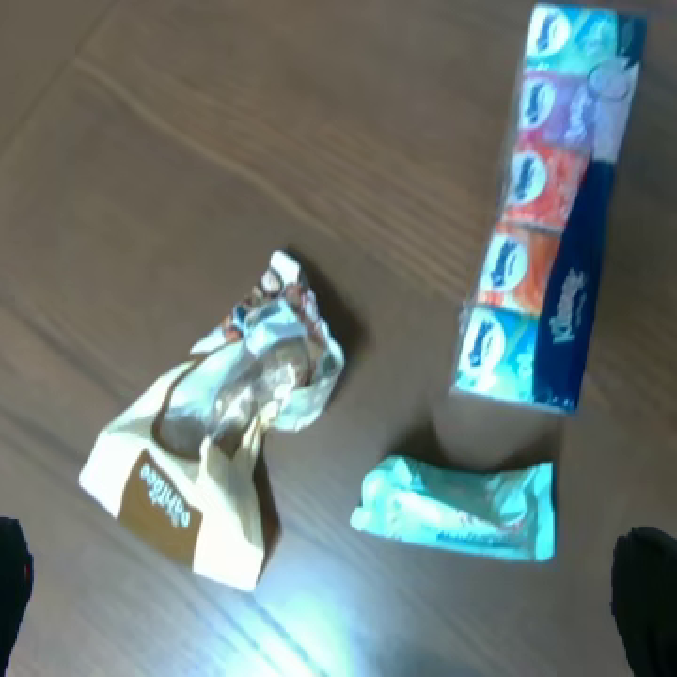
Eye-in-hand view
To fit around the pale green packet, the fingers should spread 5.1cm.
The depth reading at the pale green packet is 35.5cm.
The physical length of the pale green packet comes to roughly 11.6cm.
